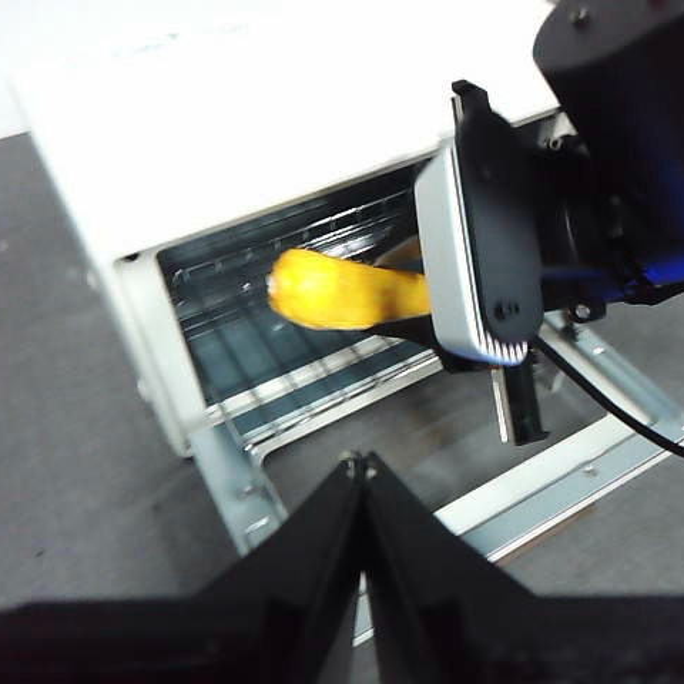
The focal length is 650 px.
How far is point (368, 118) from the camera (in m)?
0.355
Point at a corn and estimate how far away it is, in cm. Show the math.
Position in the image: (344, 292)
Endpoints: (341, 329), (355, 261)
Apparent span = √((355 − 341)² + (329 − 261)²) = 69 px
Physical span ≈ 3.1 cm
Depth = focal length × physical span ÷ apparent span = 650 × 3.1 ÷ 69 = 29.2 cm
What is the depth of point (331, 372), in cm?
44.7
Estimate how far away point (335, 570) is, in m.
0.090
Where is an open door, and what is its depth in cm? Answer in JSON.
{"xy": [593, 456], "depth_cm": 40.2}
